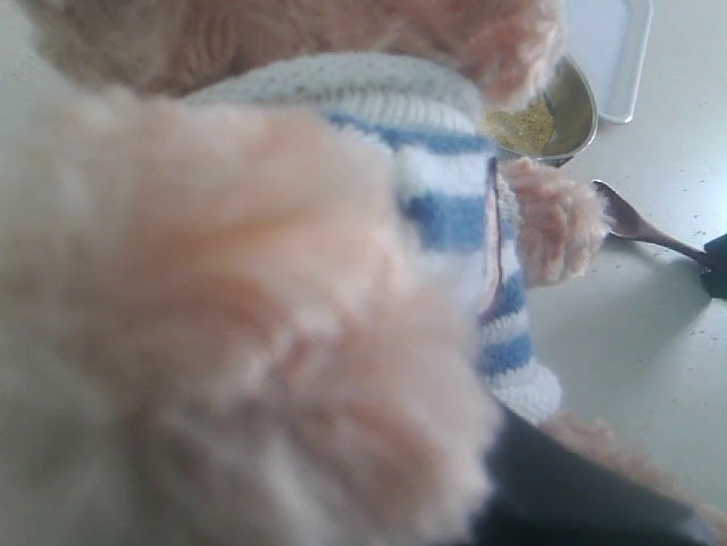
For pixel [688, 33] versus pixel [537, 292], closer to the camera is pixel [537, 292].
Pixel [543, 355] is at a depth of 33.8 centimetres.
Seen from the camera, pixel [670, 148] lies at a depth of 50.4 centimetres.
Behind pixel [671, 338], at a greater camera distance, sits pixel [692, 102], by 17.9 centimetres.
